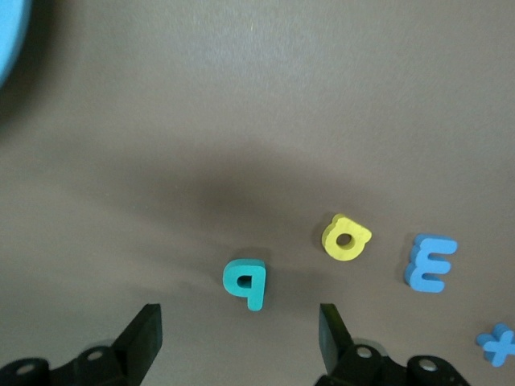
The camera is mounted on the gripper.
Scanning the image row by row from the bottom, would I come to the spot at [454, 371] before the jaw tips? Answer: yes
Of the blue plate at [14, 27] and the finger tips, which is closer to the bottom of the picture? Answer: the finger tips
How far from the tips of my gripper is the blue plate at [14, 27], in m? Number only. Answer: 0.162
